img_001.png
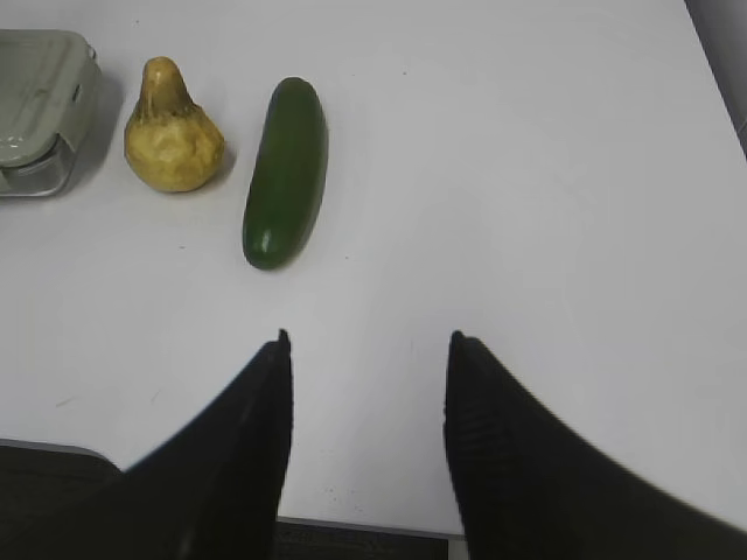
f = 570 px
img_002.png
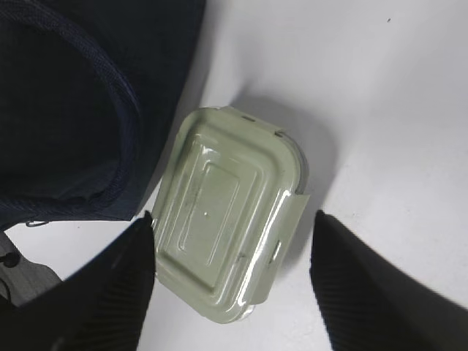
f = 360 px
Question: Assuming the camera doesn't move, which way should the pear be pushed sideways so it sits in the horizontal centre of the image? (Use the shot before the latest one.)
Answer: right

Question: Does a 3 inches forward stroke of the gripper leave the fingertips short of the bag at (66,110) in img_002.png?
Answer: yes

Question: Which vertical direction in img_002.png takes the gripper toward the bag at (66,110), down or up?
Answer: up

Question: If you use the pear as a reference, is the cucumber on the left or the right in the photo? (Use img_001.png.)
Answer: right

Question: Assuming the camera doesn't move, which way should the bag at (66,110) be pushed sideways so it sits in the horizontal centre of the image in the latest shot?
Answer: right

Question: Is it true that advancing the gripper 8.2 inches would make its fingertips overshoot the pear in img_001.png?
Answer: no

